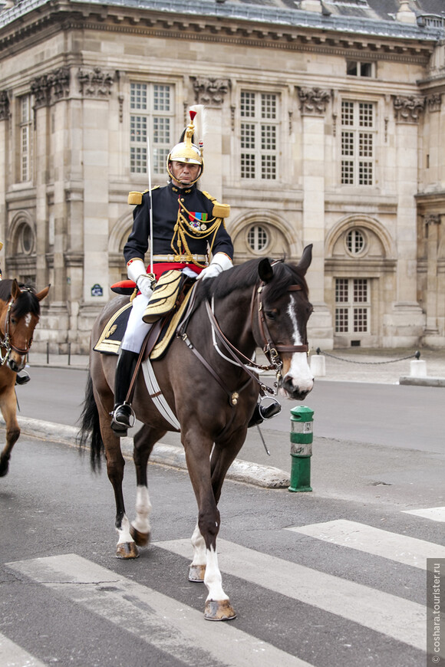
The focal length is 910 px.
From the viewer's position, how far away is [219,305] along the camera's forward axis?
6363 millimetres

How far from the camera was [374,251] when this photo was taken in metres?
42.5

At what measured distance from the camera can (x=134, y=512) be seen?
28.3 feet

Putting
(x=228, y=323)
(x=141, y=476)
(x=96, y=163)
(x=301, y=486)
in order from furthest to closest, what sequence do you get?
1. (x=96, y=163)
2. (x=301, y=486)
3. (x=141, y=476)
4. (x=228, y=323)

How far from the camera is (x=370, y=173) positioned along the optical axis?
140ft

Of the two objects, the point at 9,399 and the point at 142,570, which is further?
the point at 9,399

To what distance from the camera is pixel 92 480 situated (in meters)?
10.3

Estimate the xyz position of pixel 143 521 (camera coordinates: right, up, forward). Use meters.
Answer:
(-0.62, -1.49, 7.21)

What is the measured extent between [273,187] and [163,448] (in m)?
30.1

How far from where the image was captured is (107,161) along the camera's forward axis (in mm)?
38500

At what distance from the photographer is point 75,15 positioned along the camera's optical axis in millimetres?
37500

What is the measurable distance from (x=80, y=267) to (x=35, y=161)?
6.18m

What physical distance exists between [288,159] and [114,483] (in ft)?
114

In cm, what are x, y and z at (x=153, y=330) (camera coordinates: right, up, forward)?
(-52, 2, 688)

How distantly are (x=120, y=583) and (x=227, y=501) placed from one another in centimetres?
285

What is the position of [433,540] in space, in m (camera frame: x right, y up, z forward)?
(1.70, -1.67, 7.36)

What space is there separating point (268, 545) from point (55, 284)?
3276cm

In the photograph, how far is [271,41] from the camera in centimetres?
4009

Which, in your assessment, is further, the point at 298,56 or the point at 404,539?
the point at 298,56

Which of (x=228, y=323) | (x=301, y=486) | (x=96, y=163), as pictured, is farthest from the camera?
(x=96, y=163)

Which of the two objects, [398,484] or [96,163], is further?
[96,163]

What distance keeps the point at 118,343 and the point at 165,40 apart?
34055 mm

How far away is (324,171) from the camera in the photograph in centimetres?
4144
